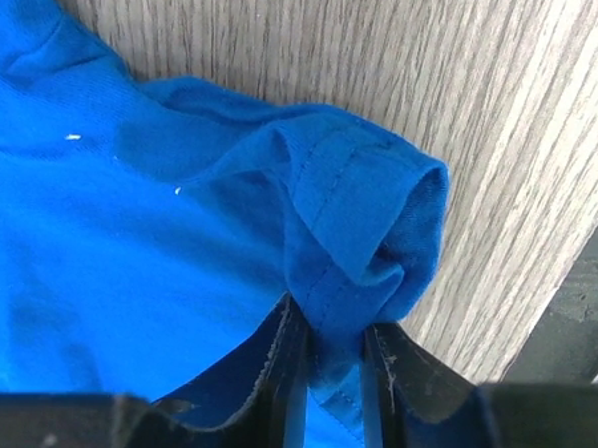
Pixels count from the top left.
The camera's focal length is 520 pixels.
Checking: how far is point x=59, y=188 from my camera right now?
13.3 cm
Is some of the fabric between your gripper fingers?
Yes, part of the fabric is bunched between your fingers.
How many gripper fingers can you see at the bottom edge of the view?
Two
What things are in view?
Blue fabric, a wood-grain surface, black gripper fingers, a dark area at the right edge
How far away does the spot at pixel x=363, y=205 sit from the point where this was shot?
10.4 cm
